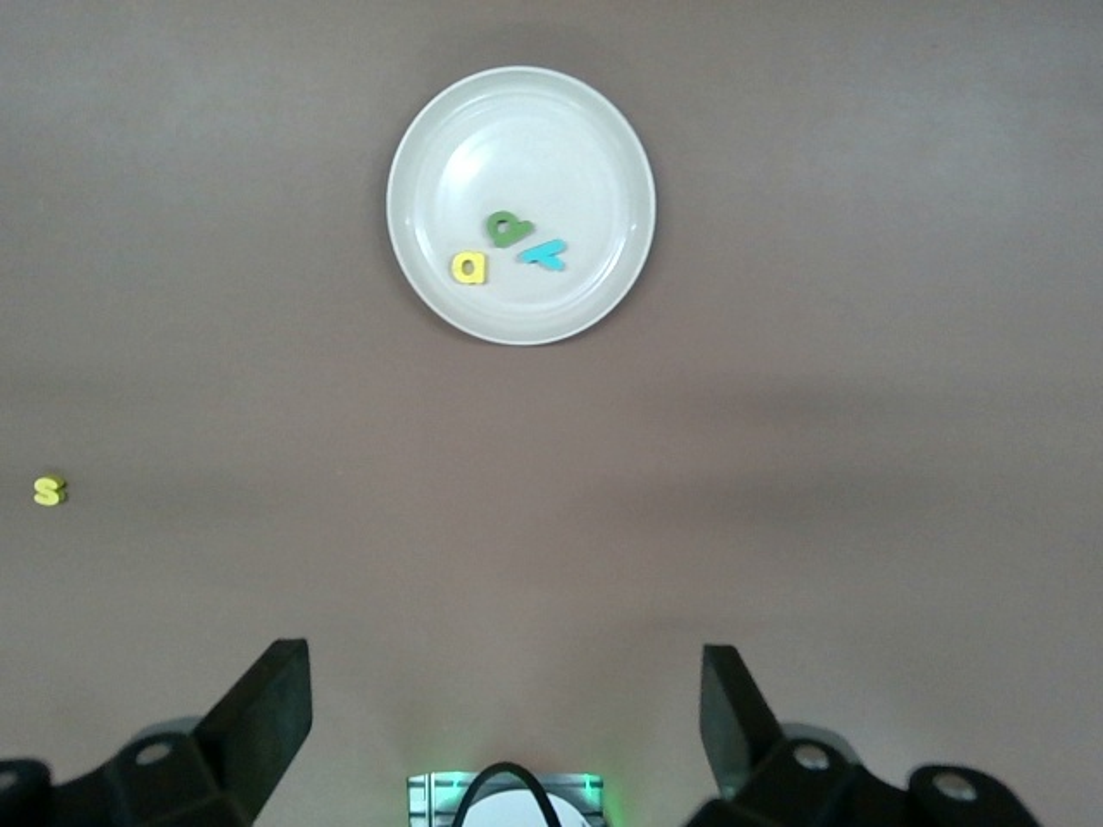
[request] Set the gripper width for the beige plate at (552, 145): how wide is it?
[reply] 19.8cm
